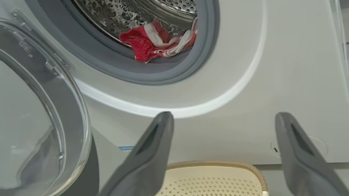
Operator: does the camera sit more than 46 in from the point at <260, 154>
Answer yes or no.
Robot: no
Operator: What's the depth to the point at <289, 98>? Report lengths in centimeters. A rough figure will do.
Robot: 38 cm
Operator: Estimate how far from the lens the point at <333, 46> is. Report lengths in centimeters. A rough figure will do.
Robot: 29 cm
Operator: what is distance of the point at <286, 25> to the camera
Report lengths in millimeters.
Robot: 295 mm
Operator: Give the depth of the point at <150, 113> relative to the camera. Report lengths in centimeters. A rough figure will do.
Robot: 54 cm
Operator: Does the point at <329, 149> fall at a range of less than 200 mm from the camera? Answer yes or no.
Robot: no
